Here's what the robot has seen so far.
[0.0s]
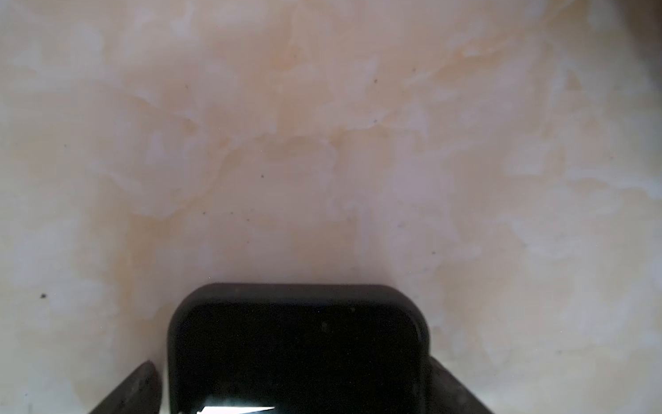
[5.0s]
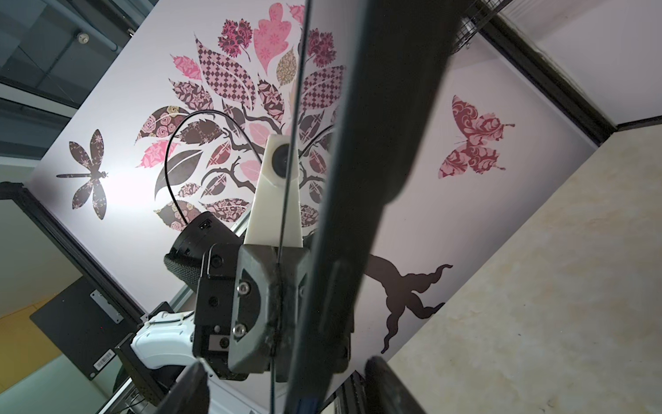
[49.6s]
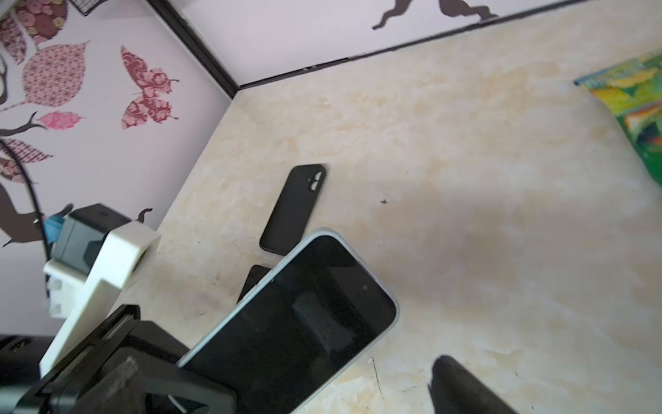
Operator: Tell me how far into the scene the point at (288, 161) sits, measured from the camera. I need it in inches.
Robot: 21.6 in
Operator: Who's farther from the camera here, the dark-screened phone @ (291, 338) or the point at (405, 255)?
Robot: The point at (405, 255)
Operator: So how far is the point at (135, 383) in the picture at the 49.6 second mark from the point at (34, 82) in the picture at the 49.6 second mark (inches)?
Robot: 28.6 in
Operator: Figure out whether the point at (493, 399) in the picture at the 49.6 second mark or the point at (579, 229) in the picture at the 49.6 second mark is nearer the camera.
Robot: The point at (493, 399) in the picture at the 49.6 second mark
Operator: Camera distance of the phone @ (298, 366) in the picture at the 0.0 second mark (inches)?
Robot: 3.4 in
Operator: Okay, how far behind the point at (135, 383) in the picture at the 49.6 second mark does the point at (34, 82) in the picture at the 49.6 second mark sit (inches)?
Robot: 16.4 in
